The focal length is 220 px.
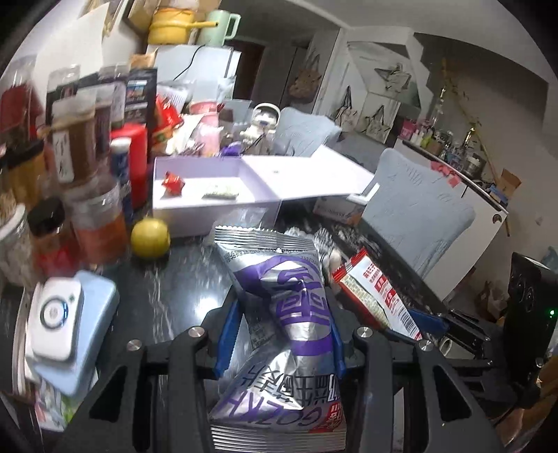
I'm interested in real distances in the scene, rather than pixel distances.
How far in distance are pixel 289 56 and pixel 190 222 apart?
3566 millimetres

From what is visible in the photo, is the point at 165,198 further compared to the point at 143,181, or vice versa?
the point at 165,198

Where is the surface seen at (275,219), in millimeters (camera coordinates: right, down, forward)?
(-5, -30, 408)

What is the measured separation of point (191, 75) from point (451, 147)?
6.489 ft

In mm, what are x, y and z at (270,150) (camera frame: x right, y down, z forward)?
(-22, -245, 582)

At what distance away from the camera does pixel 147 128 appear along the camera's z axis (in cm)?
37.2

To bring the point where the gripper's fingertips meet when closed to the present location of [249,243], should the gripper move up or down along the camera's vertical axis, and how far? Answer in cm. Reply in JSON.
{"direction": "up", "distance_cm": 3.1}

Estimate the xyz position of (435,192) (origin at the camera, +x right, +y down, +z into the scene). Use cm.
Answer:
(56.9, -15.6, 60.7)

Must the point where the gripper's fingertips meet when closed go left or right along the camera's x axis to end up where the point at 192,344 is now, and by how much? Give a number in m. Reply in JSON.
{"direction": "left", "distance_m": 0.032}

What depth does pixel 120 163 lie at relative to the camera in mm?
242

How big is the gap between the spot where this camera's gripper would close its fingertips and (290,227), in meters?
0.305

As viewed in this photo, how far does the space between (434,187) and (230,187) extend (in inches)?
27.35

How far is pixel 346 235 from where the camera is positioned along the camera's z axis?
1.526ft

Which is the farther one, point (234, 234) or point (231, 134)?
point (231, 134)

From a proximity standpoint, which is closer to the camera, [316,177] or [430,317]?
[430,317]

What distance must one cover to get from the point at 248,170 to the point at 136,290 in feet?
1.191

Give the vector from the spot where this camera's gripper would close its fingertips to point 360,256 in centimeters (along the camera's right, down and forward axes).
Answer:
(7.4, -1.6, 5.0)

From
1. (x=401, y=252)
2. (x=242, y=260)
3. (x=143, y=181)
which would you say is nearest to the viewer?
(x=242, y=260)

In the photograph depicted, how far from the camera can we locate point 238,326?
9.6 cm

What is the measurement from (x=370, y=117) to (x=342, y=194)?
8.026 feet

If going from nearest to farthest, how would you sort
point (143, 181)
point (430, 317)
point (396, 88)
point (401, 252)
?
point (430, 317) < point (143, 181) < point (401, 252) < point (396, 88)

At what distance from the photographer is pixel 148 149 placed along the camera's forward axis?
40.9 cm

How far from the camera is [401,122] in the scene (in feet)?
7.265

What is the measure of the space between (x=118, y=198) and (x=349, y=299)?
280 mm

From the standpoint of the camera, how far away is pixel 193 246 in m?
0.317

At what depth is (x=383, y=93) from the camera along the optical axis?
6.576ft

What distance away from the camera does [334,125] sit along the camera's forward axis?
2.493ft
